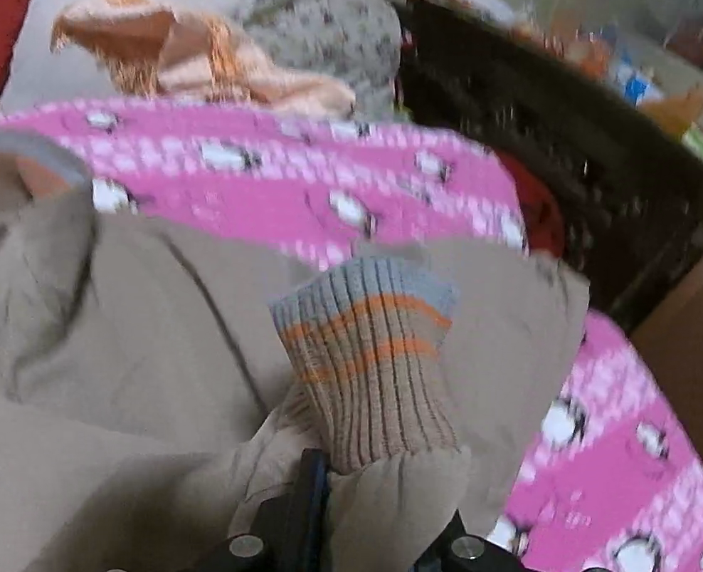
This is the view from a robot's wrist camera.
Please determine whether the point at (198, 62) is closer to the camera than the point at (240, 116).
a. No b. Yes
a. No

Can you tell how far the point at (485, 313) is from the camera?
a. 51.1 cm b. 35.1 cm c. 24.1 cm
b. 35.1 cm

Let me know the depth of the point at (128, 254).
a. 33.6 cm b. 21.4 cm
b. 21.4 cm

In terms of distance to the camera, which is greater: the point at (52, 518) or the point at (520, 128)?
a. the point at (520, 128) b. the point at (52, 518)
a. the point at (520, 128)

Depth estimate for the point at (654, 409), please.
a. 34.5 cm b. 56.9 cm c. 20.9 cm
a. 34.5 cm

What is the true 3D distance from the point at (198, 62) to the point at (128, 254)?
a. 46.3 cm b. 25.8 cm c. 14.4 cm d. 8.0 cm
a. 46.3 cm

